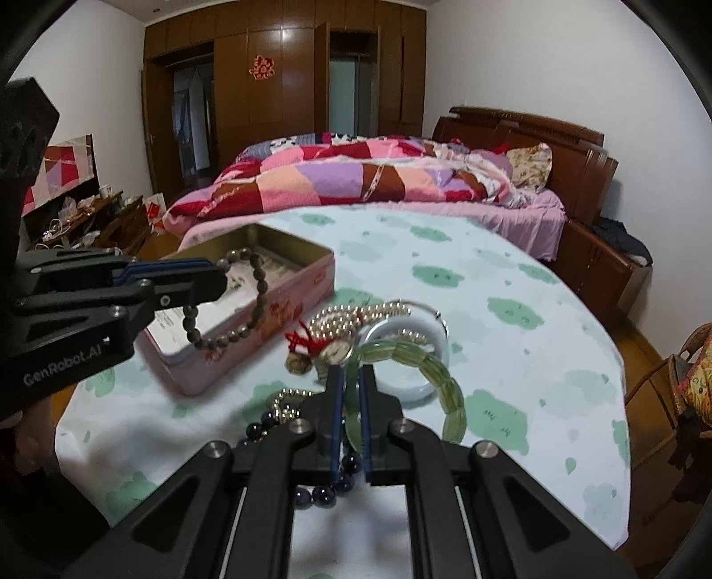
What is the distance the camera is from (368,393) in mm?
98

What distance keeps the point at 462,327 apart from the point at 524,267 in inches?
7.36

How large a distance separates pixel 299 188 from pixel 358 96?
10.920 feet

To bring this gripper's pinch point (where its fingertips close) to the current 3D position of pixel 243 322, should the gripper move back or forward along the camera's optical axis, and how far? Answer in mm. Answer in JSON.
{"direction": "forward", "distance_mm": 72}

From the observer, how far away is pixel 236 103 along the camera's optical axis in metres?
2.345

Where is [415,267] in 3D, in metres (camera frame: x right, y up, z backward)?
(0.087, 0.047, -0.341)

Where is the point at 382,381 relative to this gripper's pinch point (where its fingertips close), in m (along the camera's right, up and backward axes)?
(0.023, -0.019, -0.060)

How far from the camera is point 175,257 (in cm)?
26.2

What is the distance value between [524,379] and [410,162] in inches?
48.30

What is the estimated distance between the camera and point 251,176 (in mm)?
1062

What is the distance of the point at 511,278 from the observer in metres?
0.318

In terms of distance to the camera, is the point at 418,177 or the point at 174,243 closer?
the point at 418,177

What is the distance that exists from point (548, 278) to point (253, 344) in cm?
38.8

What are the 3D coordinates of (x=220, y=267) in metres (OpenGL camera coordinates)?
(-0.069, 0.020, -0.136)

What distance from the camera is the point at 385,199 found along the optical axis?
3.277ft

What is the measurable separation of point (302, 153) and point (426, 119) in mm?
2748

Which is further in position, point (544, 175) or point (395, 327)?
point (544, 175)

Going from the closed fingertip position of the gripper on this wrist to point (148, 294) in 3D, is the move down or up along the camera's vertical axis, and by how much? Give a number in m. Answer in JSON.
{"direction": "up", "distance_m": 0.040}

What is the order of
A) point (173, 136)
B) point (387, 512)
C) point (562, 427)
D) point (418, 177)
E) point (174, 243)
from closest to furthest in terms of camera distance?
point (387, 512) → point (562, 427) → point (418, 177) → point (174, 243) → point (173, 136)

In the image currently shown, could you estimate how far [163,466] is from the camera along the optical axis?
0.417ft

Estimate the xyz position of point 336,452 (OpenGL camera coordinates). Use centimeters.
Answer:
(-0.3, -4.4, -7.2)

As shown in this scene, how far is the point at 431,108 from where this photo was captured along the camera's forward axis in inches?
106.35

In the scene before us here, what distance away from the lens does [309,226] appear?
1.417 ft

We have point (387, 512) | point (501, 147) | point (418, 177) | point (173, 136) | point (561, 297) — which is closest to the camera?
point (387, 512)

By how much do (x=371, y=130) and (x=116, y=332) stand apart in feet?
11.811

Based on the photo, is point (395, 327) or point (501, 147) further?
point (501, 147)

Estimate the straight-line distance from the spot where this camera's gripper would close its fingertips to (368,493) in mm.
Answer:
77
